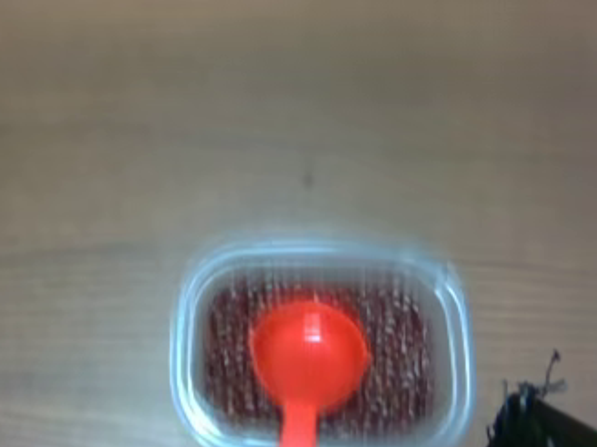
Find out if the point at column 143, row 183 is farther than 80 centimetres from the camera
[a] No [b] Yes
[a] No
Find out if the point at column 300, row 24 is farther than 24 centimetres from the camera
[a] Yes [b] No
[a] Yes
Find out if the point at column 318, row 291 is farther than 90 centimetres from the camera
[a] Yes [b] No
[b] No
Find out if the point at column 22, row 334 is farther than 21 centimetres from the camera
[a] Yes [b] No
[a] Yes
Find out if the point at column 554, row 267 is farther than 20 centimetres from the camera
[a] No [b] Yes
[b] Yes
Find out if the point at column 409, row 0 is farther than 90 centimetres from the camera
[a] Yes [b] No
[b] No
